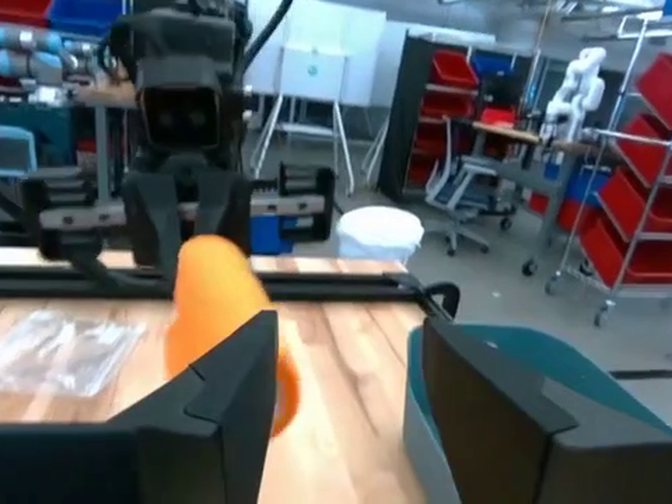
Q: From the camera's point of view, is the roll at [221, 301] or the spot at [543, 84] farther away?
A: the spot at [543, 84]
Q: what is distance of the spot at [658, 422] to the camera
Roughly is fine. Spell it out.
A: three hundred eighty-four millimetres
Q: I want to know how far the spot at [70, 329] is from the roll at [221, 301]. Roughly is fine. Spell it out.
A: five hundred thirteen millimetres
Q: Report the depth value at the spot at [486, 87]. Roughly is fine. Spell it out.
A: four thousand two hundred fifty-five millimetres
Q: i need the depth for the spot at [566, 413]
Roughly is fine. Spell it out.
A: sixty-five millimetres
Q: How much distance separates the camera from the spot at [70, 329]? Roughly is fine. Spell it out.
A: five hundred sixty-three millimetres
